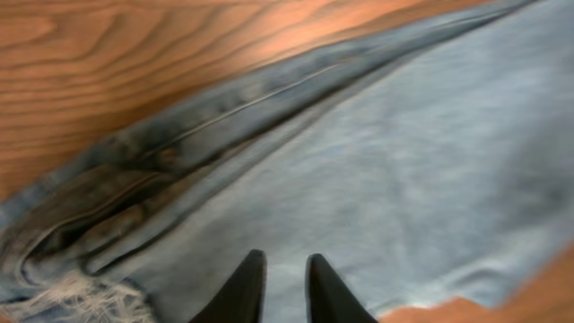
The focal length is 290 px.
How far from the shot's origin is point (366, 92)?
0.738ft

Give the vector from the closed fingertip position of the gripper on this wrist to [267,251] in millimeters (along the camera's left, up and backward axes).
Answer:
(16, -39, -143)

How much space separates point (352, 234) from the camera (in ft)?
0.817

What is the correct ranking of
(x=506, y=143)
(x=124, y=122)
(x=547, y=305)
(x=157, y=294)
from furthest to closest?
(x=547, y=305), (x=506, y=143), (x=157, y=294), (x=124, y=122)

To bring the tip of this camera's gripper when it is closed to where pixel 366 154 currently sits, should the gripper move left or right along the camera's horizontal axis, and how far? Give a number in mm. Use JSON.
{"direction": "right", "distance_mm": 64}

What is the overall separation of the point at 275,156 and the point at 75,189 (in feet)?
0.468

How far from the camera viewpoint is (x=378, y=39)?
0.218 meters

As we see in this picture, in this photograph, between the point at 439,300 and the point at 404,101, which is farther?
the point at 439,300

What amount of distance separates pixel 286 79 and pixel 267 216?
0.349 ft

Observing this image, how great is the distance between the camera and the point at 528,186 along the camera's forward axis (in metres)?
0.272

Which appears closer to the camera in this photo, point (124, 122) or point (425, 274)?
point (124, 122)

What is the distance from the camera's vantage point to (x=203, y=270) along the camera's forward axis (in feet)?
0.761

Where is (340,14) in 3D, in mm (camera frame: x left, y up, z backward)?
(-38, 107, -210)

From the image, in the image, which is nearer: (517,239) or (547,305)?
(517,239)

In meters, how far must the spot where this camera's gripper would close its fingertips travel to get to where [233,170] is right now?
0.132

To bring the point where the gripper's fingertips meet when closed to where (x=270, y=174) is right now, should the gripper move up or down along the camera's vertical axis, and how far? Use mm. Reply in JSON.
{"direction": "up", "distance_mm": 25}

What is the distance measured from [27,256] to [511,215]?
0.401m

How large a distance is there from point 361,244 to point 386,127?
0.334ft

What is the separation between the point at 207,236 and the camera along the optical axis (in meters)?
0.226

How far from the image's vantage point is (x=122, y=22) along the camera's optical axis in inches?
7.36

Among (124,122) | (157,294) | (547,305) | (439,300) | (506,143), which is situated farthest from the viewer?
(547,305)

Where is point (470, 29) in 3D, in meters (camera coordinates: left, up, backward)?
(-0.145, 0.106, -0.229)

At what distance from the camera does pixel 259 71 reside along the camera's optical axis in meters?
0.208

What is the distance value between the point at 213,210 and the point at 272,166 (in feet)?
0.183

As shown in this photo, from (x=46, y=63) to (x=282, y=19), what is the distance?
15.7 cm

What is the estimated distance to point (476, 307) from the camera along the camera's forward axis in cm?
29.3

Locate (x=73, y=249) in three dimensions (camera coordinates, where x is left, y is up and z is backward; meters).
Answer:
(0.151, -0.062, -0.203)
